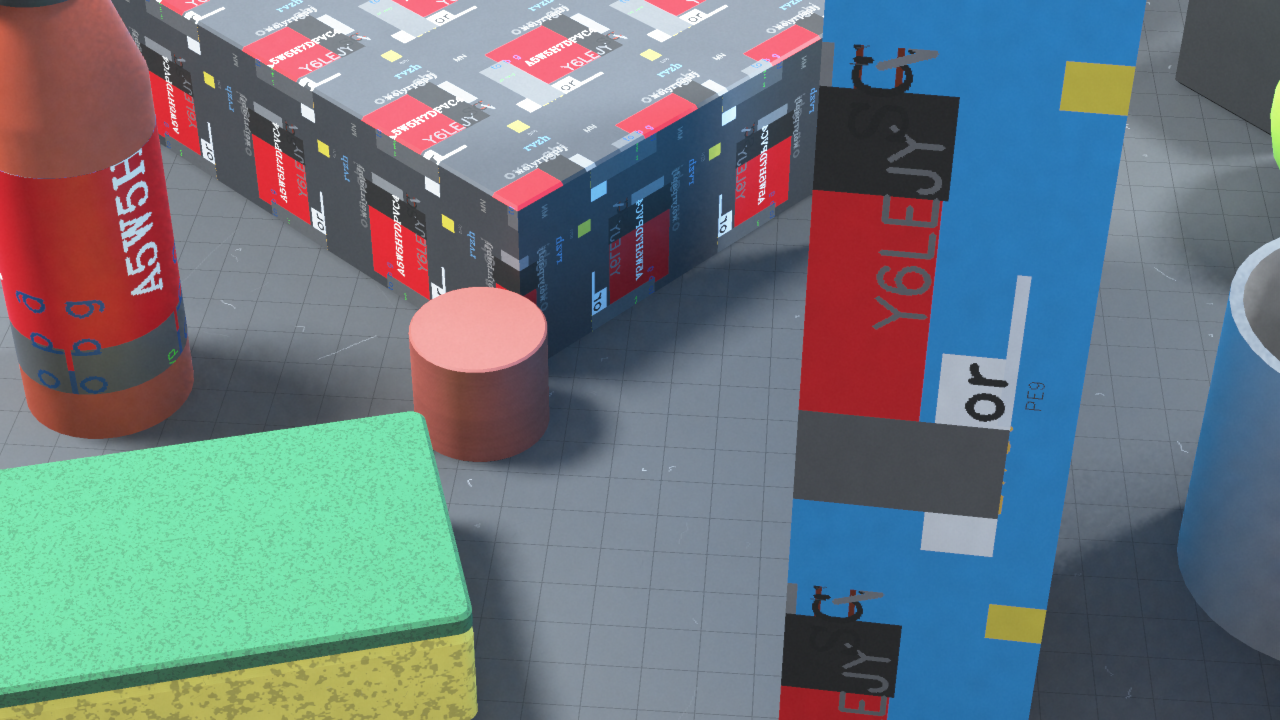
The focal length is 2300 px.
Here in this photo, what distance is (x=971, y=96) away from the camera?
40.7 centimetres

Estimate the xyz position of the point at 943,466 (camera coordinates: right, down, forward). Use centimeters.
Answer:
(6.1, 2.1, 46.1)

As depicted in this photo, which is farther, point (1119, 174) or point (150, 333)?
point (1119, 174)

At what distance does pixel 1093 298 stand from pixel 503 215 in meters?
0.200

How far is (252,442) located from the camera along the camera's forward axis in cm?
54.3

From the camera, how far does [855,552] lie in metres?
0.479

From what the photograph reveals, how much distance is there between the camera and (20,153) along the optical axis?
54.2 centimetres

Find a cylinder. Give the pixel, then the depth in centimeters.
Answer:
[480,373], 57.1 centimeters

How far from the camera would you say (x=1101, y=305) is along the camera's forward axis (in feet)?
2.111

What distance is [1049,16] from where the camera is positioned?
0.395 m

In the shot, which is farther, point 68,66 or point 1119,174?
point 1119,174

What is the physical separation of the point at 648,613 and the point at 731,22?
191mm

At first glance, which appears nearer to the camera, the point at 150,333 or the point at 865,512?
the point at 865,512

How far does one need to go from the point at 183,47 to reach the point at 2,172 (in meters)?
0.128

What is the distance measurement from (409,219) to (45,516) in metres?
0.143

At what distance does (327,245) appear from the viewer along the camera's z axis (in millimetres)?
659

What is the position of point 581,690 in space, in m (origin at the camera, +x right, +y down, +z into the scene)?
(-0.013, 0.076, 0.529)

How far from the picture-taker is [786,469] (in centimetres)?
58.9
